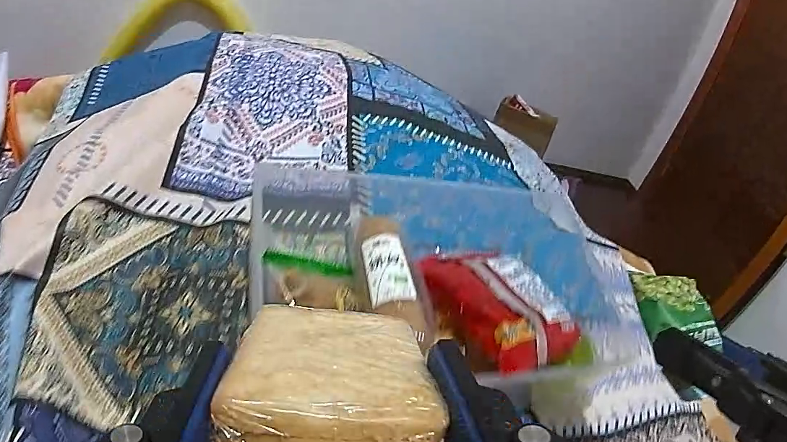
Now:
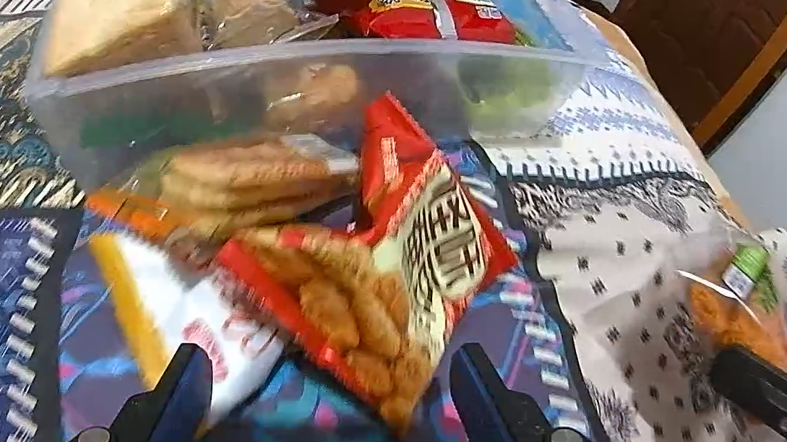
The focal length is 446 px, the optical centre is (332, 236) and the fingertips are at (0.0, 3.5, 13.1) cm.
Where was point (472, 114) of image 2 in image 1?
[534, 390]
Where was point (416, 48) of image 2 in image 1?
[520, 376]
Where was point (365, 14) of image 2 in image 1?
[492, 343]
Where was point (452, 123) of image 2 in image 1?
[521, 399]
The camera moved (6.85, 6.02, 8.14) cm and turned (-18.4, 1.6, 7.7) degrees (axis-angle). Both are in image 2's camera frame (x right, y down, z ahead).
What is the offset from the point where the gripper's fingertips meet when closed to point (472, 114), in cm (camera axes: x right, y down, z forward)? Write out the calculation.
Match in image 1: (534, 390)
Lens distortion: too large to triangulate
Depth by eye ≈ 20.2 cm
Right of the camera ≈ 6.8 cm
Down from the camera ≈ -5.9 cm
Offset = (right, down, depth) - fingertips = (6.8, -5.9, 20.2) - (0.0, 3.5, 13.1) = (6.8, -9.4, 7.1) cm
Would closing now pinch that exact spot? no
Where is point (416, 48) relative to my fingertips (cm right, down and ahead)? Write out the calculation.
Match in image 1: (520, 376)
Lens distortion: too large to triangulate
Depth by eye ≈ 15.0 cm
Right of the camera ≈ 3.1 cm
Down from the camera ≈ -6.9 cm
Offset = (right, down, depth) - fingertips = (3.1, -6.9, 15.0) - (0.0, 3.5, 13.1) = (3.1, -10.4, 1.9) cm
Would closing now pinch that exact spot? no
